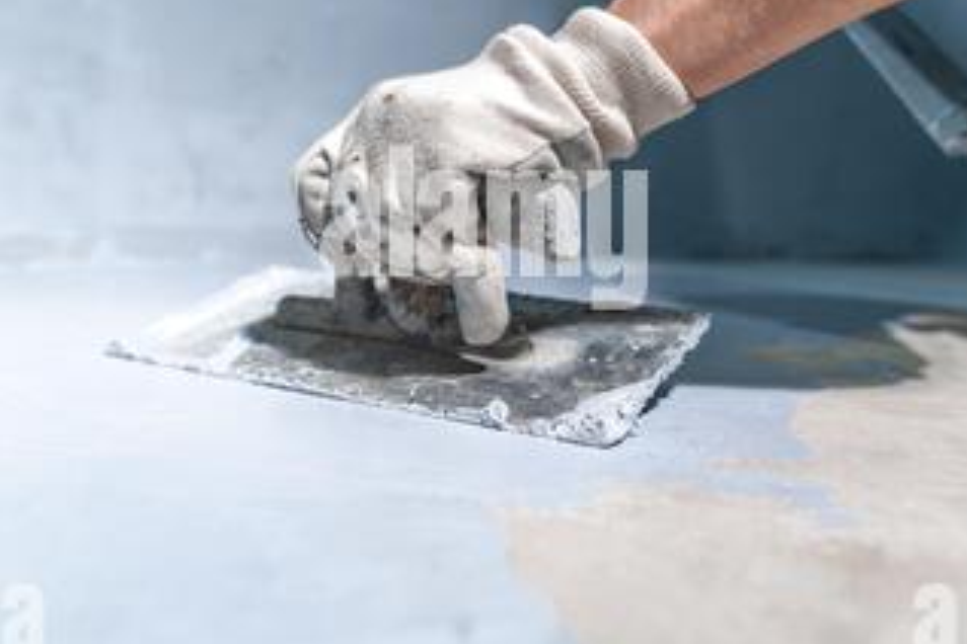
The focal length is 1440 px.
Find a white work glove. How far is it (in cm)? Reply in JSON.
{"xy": [481, 150], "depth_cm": 59.5}
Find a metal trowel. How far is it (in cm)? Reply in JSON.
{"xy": [427, 353], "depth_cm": 65.0}
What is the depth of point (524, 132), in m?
0.599
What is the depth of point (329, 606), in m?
0.425
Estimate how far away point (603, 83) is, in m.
0.605
